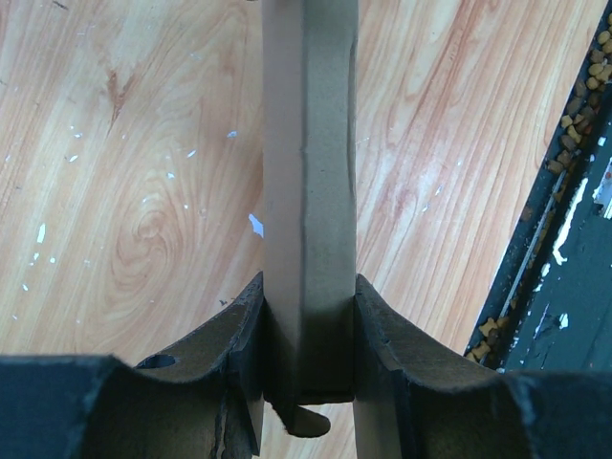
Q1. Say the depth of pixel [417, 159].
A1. 0.200 m

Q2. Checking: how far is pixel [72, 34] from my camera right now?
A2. 0.192 m

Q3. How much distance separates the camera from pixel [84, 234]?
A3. 0.195 m

